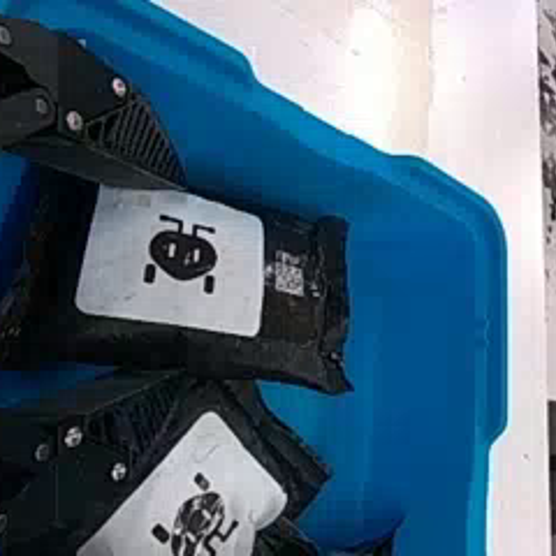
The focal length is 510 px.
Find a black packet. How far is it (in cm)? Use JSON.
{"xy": [184, 269], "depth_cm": 18.4}
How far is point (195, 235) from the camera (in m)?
0.19
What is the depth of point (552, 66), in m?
2.37
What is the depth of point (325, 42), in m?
0.32
